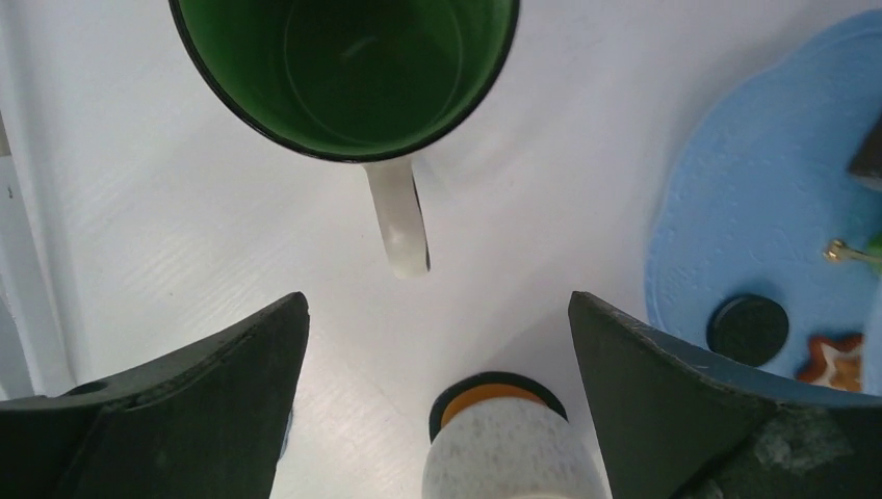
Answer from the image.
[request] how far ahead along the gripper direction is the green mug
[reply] approx. 0.132 meters
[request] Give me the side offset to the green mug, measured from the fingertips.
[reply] left by 0.044 meters
